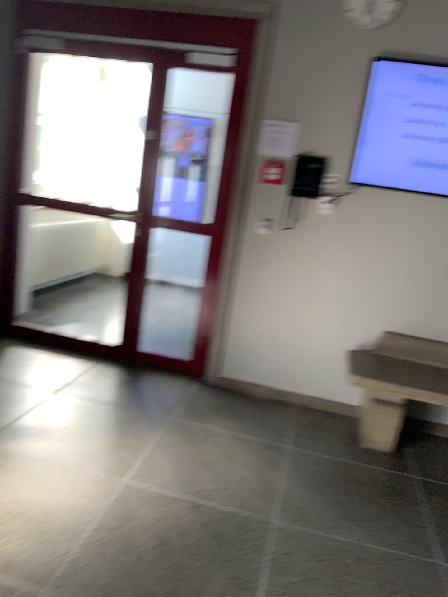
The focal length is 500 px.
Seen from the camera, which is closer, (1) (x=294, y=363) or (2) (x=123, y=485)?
(2) (x=123, y=485)

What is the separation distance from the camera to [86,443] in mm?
2539

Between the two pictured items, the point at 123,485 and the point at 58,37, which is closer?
the point at 123,485

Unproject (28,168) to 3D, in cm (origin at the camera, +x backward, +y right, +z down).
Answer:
(-380, -149, -98)

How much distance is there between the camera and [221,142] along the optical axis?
326 cm

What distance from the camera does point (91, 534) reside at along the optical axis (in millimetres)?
1935

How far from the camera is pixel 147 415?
2.95m

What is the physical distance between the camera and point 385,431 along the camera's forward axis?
2895mm

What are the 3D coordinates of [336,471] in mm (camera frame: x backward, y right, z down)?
(-2664, 589, 926)

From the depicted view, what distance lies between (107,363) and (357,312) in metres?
1.79

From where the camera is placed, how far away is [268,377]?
11.4 ft

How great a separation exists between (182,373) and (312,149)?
1779mm

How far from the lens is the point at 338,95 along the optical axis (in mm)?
3035

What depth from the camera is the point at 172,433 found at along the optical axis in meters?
2.78

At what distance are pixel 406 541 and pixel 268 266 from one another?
1.78 m

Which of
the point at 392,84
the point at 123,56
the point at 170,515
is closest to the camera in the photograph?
the point at 170,515

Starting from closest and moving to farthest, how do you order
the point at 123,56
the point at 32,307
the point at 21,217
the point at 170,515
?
the point at 170,515 < the point at 123,56 < the point at 21,217 < the point at 32,307

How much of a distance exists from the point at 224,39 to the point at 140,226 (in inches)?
51.4

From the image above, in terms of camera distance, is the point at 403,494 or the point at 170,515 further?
the point at 403,494

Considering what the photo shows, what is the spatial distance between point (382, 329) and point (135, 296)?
1.72 meters

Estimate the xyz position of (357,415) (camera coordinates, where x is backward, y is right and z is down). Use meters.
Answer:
(-3.25, 0.86, 0.77)

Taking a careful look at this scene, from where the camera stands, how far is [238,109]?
3.19 meters

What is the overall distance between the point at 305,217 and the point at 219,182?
618mm
